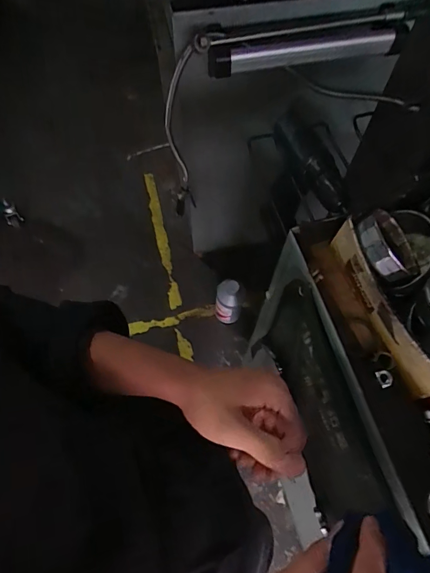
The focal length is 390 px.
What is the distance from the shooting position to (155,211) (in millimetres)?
1685

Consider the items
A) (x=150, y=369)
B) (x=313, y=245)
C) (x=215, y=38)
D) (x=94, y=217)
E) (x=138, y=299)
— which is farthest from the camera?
(x=94, y=217)

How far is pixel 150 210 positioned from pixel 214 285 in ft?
1.566

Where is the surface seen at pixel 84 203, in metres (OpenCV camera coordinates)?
(-0.564, -0.359, 1.698)

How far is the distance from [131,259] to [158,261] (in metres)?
0.112

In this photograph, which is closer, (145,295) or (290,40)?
(290,40)

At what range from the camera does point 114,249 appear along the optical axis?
162.6 cm

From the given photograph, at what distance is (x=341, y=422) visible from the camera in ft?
1.506

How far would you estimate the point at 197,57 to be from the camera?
68.7 cm

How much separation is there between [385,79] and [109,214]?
46.16 inches

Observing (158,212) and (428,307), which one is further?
(158,212)

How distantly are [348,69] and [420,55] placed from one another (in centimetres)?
18.0

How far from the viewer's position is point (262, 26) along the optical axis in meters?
0.679

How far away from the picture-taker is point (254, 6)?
2.220 ft

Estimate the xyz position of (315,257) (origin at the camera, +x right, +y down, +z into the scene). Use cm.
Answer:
(12.5, -3.6, 48.9)

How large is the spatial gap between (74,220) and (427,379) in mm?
1560

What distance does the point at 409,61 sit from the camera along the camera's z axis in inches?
32.55

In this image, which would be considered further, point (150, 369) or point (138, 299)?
point (138, 299)

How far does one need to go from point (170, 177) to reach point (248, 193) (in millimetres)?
641

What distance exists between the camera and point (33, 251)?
60.03 inches

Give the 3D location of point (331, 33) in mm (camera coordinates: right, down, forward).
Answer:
(207, -449, 700)

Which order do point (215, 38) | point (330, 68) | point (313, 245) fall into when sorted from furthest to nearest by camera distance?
point (330, 68) → point (215, 38) → point (313, 245)

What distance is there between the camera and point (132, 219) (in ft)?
5.526
